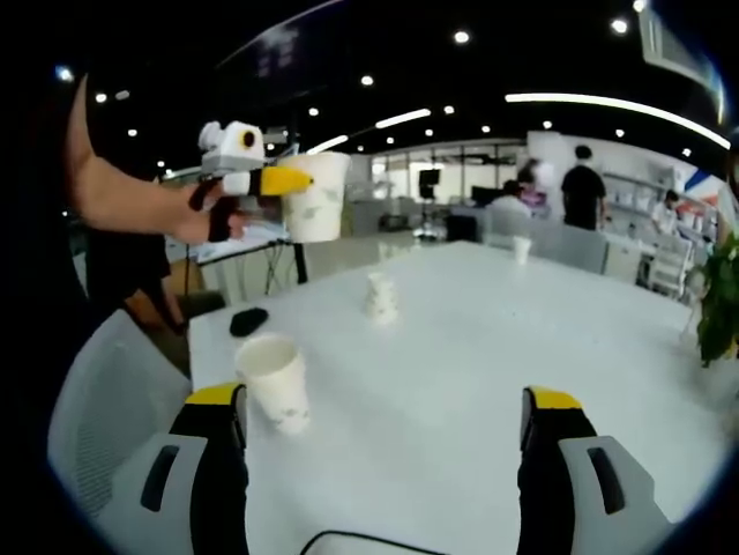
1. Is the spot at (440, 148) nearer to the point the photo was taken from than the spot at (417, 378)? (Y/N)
N
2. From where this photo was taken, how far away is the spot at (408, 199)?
roughly 5.50 m
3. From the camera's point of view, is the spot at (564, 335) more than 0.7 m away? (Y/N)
N
